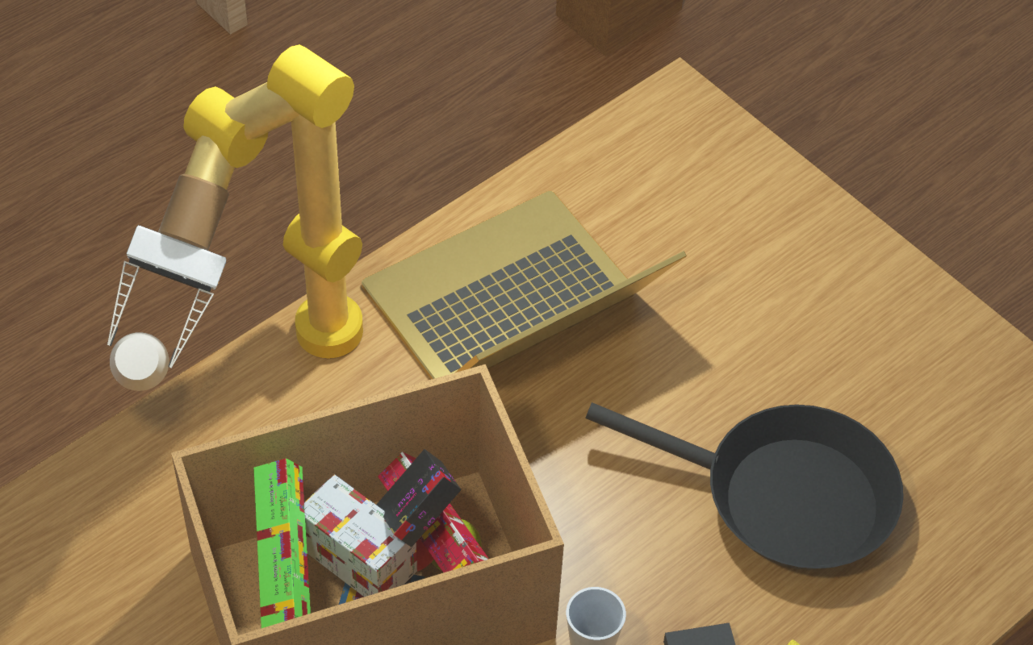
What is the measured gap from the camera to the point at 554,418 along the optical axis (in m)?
2.620

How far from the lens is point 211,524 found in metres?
2.440

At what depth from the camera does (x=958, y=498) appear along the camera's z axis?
256.2cm

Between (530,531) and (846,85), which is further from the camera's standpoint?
(846,85)

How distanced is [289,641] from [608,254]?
2.685ft

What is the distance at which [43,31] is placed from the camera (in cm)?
406.9

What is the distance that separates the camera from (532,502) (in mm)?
2309

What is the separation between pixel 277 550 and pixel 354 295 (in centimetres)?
54.3

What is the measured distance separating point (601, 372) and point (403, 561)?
0.466 metres

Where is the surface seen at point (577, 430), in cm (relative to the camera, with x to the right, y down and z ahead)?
(7.8, 13.9, 260.9)

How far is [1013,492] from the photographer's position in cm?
257.0

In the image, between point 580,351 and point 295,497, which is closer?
point 295,497

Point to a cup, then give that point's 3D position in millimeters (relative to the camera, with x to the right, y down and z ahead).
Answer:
(139, 361), at (-427, 44, 2298)

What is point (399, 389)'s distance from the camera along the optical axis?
2.372 meters

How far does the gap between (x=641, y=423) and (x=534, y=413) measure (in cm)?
15.5

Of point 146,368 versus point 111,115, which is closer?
point 146,368

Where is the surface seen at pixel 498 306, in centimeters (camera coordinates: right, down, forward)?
(-2.4, -2.1, 270.9)

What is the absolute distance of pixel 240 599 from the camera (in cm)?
244.6
